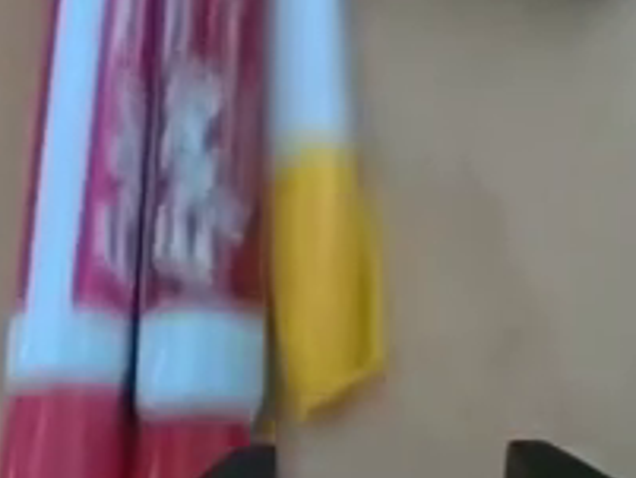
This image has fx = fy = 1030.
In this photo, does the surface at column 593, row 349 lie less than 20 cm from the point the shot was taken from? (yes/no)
Yes

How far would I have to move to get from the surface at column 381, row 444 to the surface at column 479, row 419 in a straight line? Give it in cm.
Around 1.4 cm, point to point.

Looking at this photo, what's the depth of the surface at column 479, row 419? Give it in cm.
Close to 14.3 cm.

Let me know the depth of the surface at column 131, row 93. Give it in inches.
It's 6.0 in away.

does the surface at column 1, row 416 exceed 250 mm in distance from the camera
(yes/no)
No

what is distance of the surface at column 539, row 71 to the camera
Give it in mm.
Roughly 168 mm from the viewpoint.

